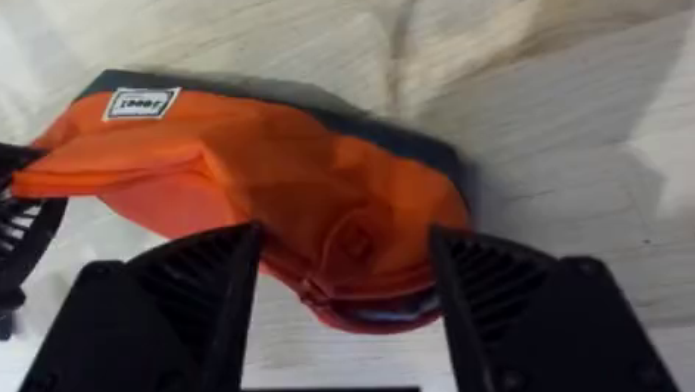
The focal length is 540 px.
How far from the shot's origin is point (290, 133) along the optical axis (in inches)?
9.25

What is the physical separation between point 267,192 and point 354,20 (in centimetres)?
10.2

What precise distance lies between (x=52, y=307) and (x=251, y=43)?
0.257 m

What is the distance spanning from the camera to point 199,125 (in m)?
0.231

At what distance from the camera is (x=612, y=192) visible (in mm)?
243

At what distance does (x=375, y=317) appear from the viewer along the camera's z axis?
8.43 inches

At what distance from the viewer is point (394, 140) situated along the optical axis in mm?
258

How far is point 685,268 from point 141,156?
0.789 ft

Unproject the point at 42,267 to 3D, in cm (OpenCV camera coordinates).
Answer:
(-22.0, 5.2, 38.4)

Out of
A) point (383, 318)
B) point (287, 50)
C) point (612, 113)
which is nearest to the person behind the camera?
point (383, 318)

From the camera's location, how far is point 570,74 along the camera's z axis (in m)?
0.236

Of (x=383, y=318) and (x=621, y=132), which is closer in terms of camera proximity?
(x=383, y=318)

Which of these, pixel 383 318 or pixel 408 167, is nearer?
pixel 383 318

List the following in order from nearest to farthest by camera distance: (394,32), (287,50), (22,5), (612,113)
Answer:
(612,113), (394,32), (287,50), (22,5)

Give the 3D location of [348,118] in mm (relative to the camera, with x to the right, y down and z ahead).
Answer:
(0, -39, 268)

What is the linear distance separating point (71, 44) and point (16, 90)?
5.9 cm

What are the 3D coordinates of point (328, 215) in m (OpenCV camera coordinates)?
(-0.007, 0.008, 0.218)

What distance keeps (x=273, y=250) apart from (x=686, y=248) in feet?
0.593

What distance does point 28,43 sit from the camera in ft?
1.090

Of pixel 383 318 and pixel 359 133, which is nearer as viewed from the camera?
pixel 383 318

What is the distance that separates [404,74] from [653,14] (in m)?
0.106

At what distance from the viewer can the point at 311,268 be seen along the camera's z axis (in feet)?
0.685

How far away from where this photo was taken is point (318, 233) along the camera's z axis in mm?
214
